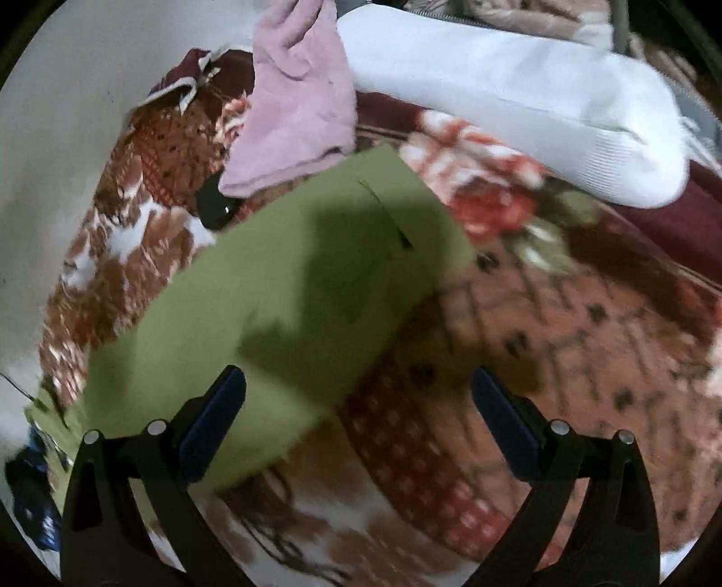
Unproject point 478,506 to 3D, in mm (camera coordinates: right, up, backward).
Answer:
(64, -116, -106)

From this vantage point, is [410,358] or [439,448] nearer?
[439,448]

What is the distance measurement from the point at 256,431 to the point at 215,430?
104mm

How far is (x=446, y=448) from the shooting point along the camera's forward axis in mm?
126

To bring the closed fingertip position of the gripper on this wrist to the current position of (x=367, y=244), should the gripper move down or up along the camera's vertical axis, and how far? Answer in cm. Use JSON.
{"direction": "up", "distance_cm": 6.5}

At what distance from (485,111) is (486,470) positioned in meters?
0.22

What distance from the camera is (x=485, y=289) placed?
0.486 ft

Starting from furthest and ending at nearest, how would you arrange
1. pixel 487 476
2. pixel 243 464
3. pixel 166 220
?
1. pixel 166 220
2. pixel 243 464
3. pixel 487 476

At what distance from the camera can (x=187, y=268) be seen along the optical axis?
24.6 centimetres

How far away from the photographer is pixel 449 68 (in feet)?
0.51

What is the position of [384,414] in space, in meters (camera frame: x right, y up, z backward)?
(0.014, -0.069, -0.145)

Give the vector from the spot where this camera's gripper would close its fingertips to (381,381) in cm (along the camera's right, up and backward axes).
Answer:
(1.1, -1.5, -2.4)

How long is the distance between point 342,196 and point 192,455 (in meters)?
0.17

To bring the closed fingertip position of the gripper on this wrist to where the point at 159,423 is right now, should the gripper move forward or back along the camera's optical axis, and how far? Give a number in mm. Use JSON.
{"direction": "back", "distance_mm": 68}

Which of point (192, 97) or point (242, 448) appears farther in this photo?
point (192, 97)

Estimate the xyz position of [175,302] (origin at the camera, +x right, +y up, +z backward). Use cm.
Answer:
(-19.1, -1.0, -24.0)

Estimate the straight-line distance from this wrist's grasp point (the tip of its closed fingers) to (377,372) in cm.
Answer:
3.1

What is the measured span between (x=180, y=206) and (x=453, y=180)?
1.075 feet

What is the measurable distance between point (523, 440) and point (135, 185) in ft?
1.87

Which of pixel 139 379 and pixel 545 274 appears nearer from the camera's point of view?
pixel 545 274

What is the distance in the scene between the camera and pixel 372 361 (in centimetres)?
15.7

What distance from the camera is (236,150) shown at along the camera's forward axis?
0.871ft

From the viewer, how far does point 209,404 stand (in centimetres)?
7.7

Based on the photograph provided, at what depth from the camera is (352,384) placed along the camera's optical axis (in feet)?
0.51

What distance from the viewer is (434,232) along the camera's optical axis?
14.5 centimetres

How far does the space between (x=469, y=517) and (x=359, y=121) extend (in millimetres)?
304

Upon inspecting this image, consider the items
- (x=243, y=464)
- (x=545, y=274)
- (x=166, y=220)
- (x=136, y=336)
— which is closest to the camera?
(x=545, y=274)
